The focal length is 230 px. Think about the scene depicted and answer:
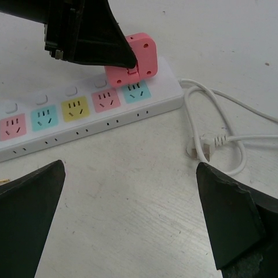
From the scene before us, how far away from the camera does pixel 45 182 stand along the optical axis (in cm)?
12.1

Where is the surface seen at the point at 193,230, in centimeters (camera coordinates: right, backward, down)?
(6.1, -25.2, 10.3)

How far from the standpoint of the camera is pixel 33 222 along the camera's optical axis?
0.352ft

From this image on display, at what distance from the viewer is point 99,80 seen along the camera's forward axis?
0.32m

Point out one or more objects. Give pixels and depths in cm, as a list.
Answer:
- power strip [78,127]: 29.1 cm

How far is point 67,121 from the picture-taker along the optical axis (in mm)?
292

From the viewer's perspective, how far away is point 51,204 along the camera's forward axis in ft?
0.42

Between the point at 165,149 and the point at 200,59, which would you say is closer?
the point at 165,149

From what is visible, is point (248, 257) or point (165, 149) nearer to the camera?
point (248, 257)

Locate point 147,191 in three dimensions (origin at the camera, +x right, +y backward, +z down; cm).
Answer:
(0.9, -27.5, 6.4)

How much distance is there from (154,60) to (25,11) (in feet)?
0.48

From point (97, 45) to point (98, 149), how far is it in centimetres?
13.1

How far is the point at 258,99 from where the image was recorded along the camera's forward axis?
32.5 centimetres

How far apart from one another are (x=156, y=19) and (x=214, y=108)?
8.45 inches

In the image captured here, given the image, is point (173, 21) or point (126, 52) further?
point (173, 21)

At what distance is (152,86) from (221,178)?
8.65 inches

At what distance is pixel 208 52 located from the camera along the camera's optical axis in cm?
37.3

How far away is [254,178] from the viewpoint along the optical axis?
275mm
